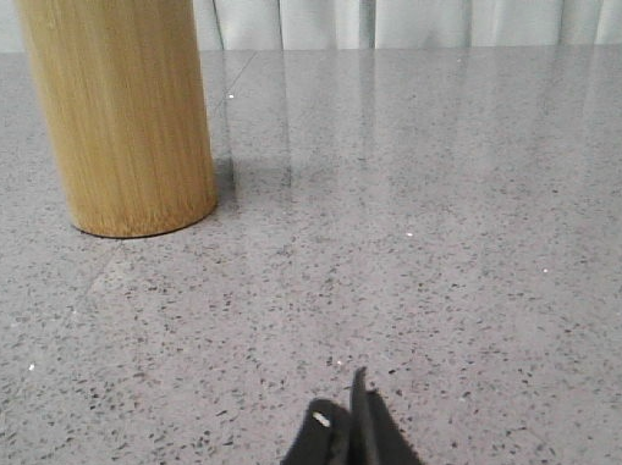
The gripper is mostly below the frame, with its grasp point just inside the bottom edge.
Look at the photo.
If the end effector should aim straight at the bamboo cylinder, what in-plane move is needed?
left 10.3 cm and up 4.6 cm
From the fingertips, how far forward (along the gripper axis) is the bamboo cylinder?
approx. 19.0 cm
